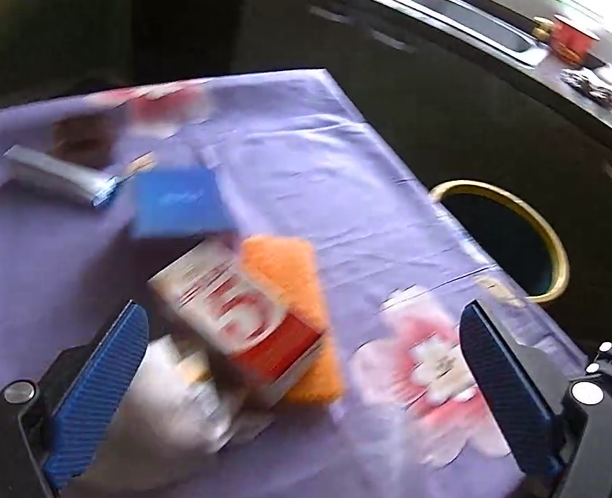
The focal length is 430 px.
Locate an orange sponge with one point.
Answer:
(289, 294)

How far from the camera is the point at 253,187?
1.406 ft

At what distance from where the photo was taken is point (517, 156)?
0.827 meters

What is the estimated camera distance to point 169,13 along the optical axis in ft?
4.210

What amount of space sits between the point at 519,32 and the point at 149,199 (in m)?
1.216

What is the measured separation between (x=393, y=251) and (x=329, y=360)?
0.516ft

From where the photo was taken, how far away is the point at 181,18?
4.143 ft

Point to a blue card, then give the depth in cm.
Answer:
(179, 202), 31.4 cm

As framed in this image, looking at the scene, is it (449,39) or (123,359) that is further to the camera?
(449,39)

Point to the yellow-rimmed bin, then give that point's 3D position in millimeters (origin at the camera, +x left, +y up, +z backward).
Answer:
(513, 245), at (-334, -3, -628)

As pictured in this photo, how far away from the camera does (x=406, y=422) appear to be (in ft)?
0.963

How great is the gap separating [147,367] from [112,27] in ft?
6.024

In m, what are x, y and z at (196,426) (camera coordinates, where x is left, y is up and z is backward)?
(0.056, -0.094, -0.203)

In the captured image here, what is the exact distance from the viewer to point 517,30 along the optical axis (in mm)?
1043

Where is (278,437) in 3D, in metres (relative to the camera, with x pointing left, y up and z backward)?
(0.018, -0.128, -0.267)

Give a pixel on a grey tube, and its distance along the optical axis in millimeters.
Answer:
(58, 176), 345 millimeters

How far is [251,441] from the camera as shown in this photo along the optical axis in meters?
0.262

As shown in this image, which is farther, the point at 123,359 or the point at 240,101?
the point at 240,101

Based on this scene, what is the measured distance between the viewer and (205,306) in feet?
0.882

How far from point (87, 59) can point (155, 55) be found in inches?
18.34

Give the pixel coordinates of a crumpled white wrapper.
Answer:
(162,421)
